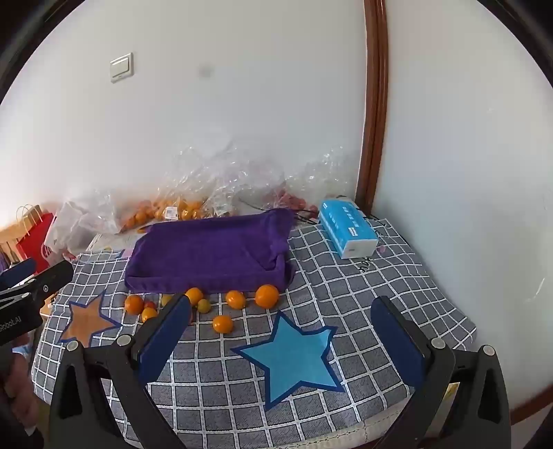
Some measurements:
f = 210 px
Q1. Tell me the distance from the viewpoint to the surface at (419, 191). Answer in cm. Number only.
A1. 46.7

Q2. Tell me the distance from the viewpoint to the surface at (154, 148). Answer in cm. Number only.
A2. 53.7

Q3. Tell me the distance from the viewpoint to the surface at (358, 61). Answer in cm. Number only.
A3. 46.7

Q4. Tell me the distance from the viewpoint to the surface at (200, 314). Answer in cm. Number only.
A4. 34.0

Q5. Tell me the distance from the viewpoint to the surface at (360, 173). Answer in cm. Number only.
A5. 69.0

